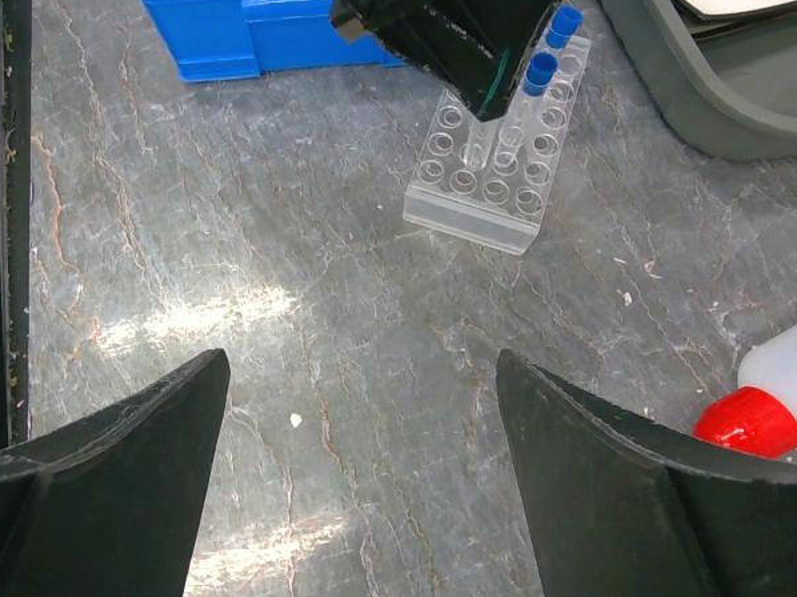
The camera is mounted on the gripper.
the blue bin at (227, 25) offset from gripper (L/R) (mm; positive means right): -78
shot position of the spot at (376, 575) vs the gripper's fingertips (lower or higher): lower
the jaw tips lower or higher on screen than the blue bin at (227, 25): lower
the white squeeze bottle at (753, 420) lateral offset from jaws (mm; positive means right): 183
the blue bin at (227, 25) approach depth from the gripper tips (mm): 233
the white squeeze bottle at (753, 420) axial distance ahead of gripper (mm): 30
